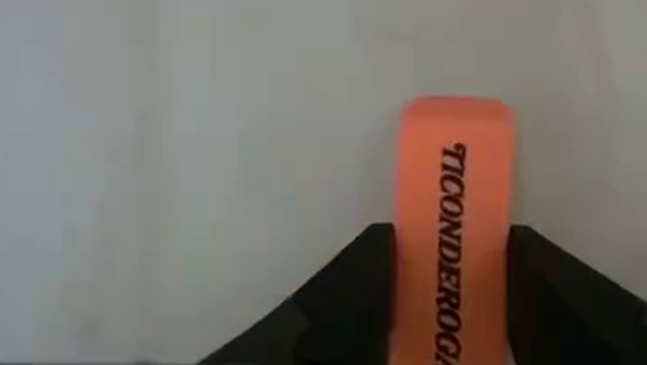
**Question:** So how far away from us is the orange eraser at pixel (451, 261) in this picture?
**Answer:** 10.0 centimeters

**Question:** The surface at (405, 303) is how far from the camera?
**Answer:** 10.1 centimeters

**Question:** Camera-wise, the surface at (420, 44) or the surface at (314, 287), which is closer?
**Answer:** the surface at (314, 287)

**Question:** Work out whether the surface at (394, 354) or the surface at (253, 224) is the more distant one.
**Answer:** the surface at (253, 224)

